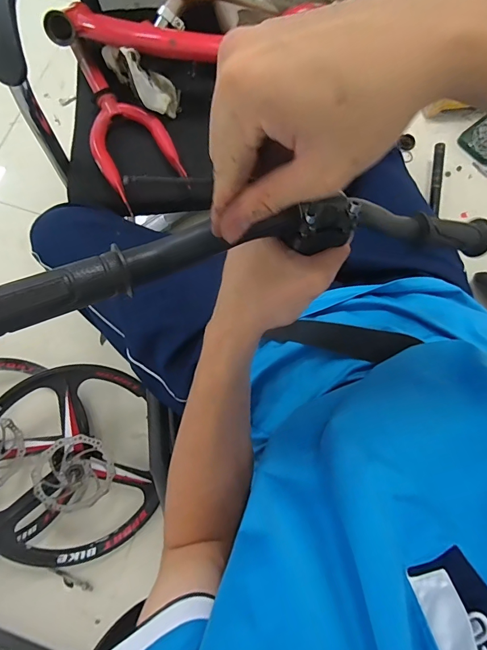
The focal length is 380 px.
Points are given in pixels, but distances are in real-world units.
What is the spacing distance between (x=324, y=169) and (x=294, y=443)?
0.225 meters

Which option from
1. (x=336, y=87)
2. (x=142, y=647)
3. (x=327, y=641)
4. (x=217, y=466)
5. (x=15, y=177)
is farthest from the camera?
(x=15, y=177)

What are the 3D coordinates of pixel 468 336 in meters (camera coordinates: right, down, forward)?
(0.239, 0.010, 0.413)

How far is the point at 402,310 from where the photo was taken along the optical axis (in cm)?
43.2

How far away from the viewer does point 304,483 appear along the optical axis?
0.963 feet

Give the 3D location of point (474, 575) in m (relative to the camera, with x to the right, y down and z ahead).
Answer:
(0.116, 0.125, 0.207)

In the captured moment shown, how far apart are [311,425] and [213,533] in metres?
0.120

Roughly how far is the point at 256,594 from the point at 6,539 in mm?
799

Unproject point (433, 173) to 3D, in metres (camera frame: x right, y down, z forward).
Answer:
(0.539, -0.432, 1.056)

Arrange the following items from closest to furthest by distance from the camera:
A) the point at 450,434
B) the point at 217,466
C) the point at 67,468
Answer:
the point at 450,434 < the point at 217,466 < the point at 67,468

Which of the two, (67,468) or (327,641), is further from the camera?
(67,468)

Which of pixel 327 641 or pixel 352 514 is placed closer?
pixel 327 641

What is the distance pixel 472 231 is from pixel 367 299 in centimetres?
13.2

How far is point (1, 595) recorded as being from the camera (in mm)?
902

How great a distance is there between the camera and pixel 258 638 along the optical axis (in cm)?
21.3

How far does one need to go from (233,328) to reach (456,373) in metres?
0.186

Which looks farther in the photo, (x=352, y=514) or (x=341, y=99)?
(x=352, y=514)

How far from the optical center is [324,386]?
1.299ft

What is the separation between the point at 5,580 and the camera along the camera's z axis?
35.48 inches

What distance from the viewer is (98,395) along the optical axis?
102.2cm

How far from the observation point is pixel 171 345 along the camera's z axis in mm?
460

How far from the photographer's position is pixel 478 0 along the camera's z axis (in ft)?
0.452

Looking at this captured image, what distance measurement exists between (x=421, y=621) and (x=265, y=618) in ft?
0.258
